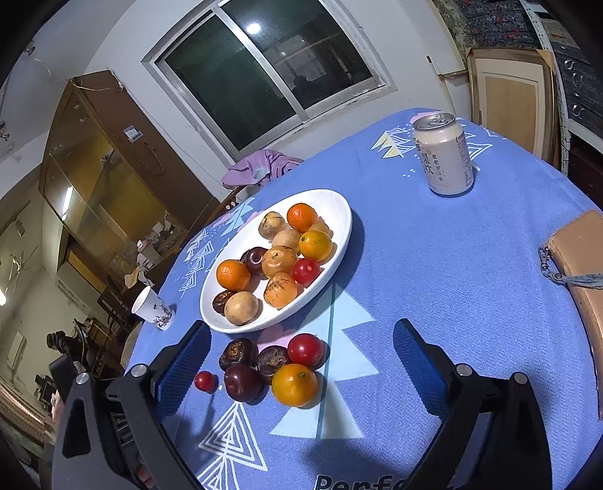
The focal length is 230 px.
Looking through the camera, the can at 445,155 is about 19.7cm away.
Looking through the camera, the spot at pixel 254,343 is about 25.8cm away.
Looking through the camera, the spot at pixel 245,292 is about 27.6cm away.
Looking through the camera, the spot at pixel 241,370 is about 19.5cm away.
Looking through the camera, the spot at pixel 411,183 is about 29.4cm away.
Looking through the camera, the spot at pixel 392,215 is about 27.4cm away.
